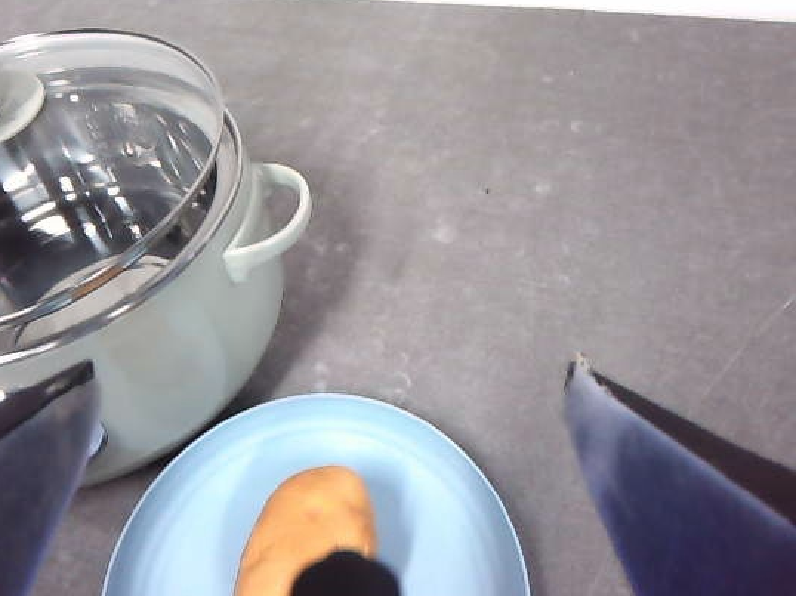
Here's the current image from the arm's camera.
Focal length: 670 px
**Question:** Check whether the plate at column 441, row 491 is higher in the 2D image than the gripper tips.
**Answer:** no

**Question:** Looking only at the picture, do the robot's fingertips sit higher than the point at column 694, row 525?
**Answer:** yes

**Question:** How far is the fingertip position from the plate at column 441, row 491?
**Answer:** 25.2 cm

